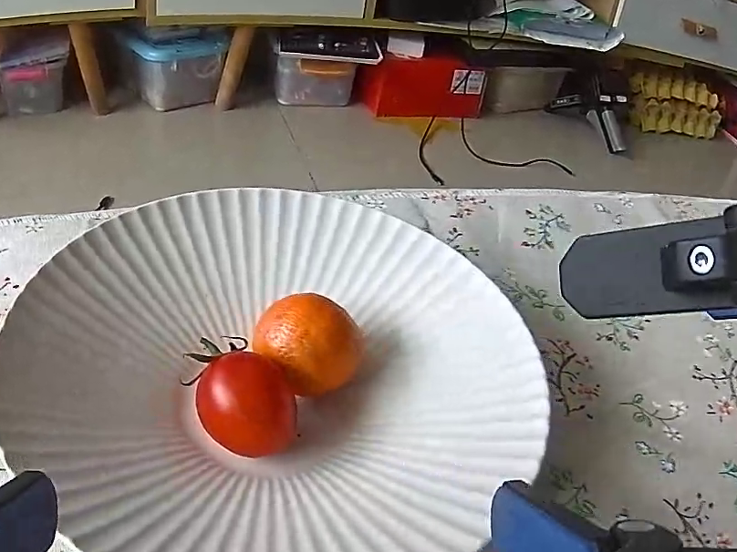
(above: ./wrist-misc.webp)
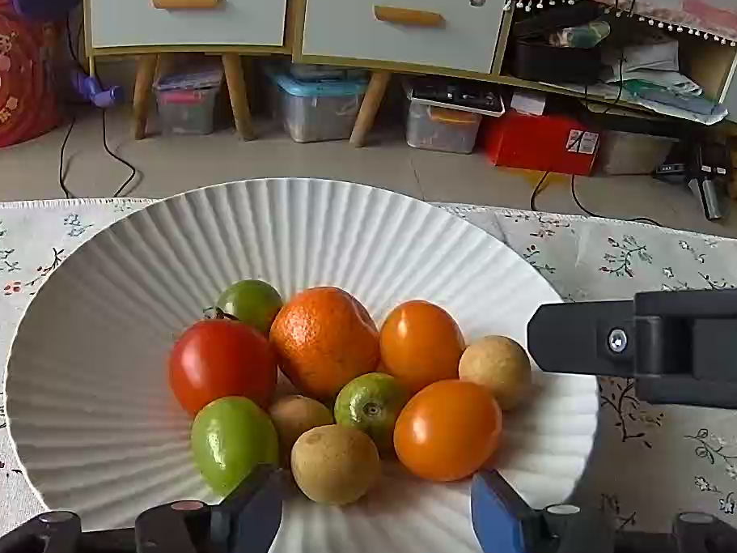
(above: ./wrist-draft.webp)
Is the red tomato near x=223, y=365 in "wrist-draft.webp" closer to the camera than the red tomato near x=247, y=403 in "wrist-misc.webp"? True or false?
true

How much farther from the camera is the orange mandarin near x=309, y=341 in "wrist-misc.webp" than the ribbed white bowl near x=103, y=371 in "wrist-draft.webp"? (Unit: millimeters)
53 millimetres

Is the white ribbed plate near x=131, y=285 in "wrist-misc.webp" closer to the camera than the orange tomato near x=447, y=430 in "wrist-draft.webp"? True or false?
false

